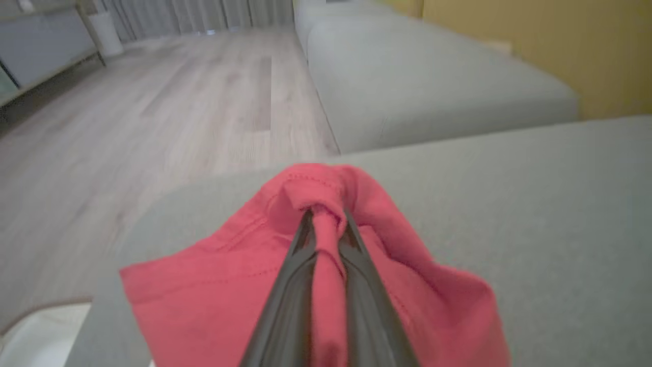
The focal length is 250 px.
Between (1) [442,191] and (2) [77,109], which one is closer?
(1) [442,191]

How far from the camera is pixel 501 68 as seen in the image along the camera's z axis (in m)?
0.628

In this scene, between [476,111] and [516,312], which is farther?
[476,111]

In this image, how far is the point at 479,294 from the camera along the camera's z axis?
15.1 cm

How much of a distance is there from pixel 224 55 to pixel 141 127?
4.021ft

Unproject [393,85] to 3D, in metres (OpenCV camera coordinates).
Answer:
(0.158, -0.258, 0.583)

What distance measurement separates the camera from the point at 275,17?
9.813ft

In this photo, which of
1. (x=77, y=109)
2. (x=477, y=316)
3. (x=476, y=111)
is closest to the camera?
(x=477, y=316)

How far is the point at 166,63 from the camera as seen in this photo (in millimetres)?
2049

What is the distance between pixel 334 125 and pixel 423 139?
1.139 feet

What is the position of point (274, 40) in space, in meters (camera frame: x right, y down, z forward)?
(-0.511, -1.514, 2.407)

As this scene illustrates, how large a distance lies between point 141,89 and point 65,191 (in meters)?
1.038

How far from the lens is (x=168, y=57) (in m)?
2.187

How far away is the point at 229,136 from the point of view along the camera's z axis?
1.128 m

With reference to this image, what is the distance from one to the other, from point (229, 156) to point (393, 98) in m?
0.718

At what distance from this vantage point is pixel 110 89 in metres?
1.670

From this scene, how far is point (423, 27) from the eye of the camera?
37.79 inches

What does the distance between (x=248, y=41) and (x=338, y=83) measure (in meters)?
2.243

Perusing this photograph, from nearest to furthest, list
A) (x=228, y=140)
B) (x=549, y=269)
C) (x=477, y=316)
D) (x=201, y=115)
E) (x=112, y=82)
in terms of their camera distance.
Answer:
(x=477, y=316)
(x=549, y=269)
(x=228, y=140)
(x=201, y=115)
(x=112, y=82)

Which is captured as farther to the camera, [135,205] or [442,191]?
[135,205]

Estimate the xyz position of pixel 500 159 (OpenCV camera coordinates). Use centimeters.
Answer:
(23.4, -4.8, 32.9)

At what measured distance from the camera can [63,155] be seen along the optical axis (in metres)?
1.091

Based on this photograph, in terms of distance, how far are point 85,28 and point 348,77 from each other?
2.565 m
